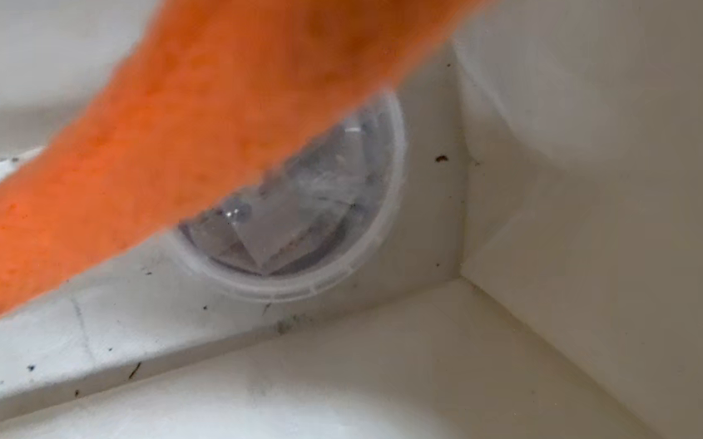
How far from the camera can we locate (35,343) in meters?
0.177

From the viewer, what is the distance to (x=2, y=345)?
17.4 centimetres

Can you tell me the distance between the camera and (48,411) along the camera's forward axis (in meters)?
0.171

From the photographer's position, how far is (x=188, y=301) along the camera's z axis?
0.630 ft

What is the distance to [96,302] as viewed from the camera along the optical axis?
184 mm
